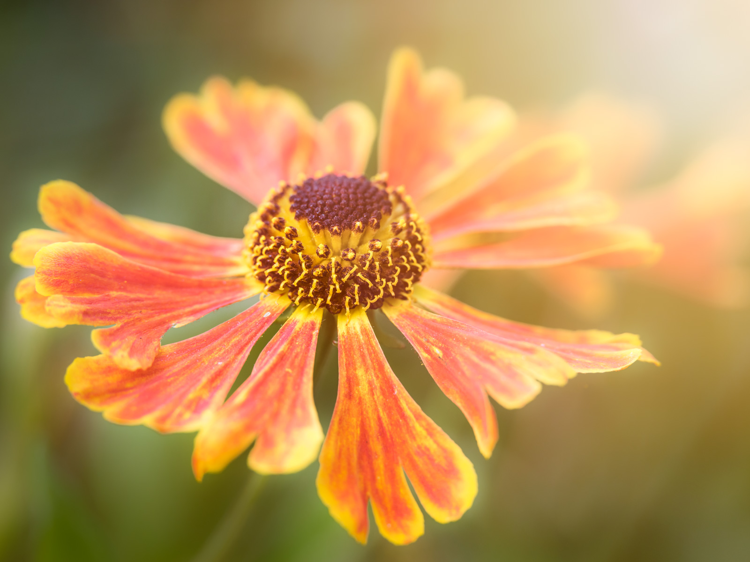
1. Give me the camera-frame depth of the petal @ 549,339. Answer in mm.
75 mm
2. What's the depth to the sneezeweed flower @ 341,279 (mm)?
73 mm
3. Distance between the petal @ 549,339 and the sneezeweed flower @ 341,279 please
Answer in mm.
19 mm
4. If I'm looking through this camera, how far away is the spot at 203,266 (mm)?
83 mm
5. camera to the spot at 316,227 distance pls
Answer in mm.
75 mm
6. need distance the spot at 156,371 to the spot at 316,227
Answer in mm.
19 mm
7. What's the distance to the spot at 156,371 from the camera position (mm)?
66 mm
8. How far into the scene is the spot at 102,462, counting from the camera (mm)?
91 mm
